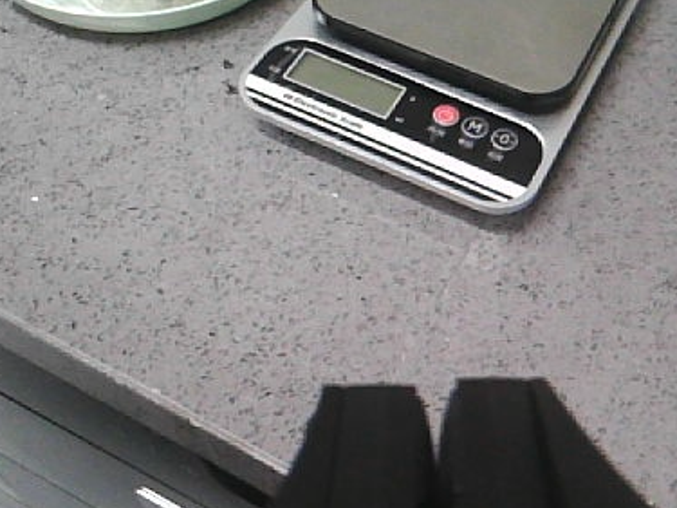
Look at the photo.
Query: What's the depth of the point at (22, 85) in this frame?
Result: About 17.3 in.
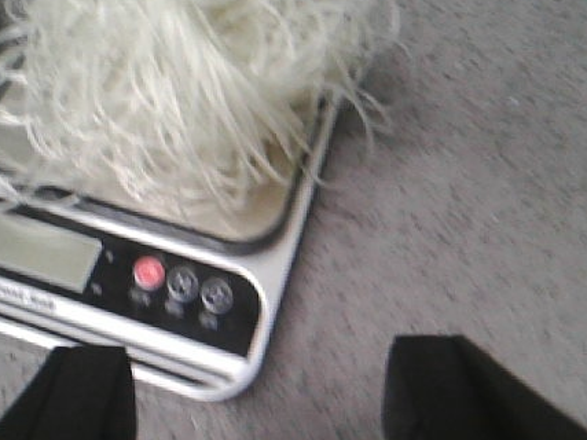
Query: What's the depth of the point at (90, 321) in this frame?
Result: About 10.3 in.
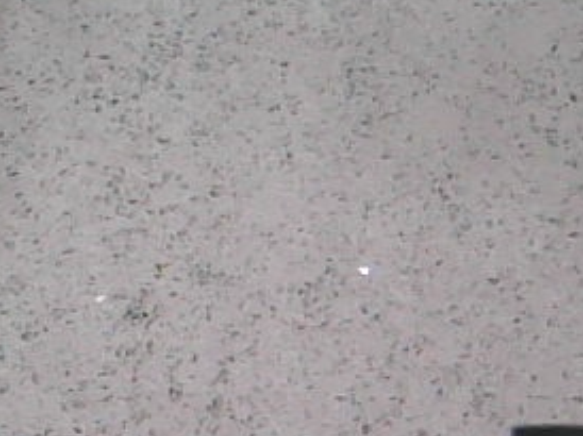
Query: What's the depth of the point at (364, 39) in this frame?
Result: About 14.0 in.
